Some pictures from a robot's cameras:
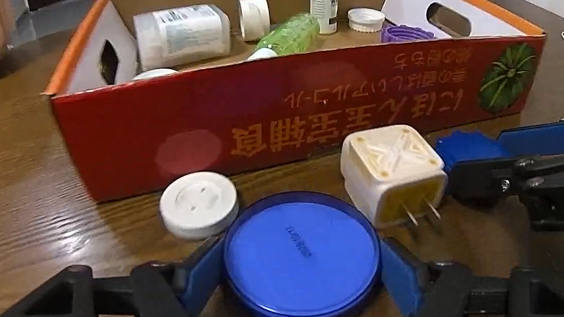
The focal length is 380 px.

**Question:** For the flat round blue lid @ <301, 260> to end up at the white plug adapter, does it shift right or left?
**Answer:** right

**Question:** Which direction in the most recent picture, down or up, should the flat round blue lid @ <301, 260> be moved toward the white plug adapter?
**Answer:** up

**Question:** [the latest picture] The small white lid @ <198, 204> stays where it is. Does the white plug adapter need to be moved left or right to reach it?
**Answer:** left

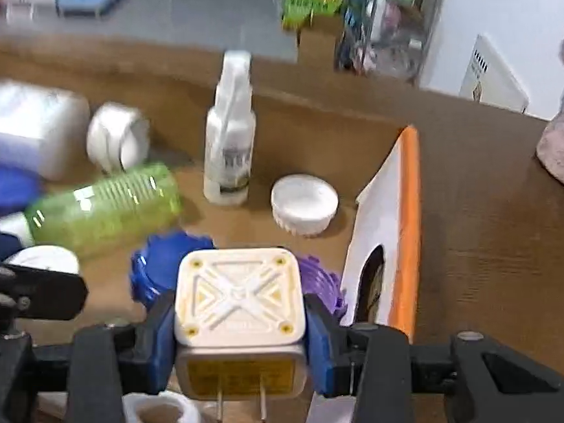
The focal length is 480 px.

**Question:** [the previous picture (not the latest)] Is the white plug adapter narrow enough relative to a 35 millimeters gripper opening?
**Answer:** no

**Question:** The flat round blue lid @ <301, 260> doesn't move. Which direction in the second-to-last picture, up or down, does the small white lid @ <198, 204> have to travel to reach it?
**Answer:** down

